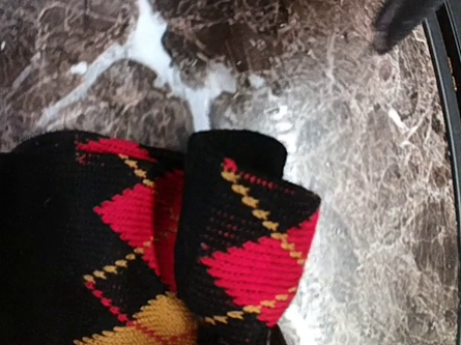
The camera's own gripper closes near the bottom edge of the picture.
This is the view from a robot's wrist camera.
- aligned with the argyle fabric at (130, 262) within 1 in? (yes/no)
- No.
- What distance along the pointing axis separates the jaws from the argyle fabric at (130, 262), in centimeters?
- Around 0.9 cm.
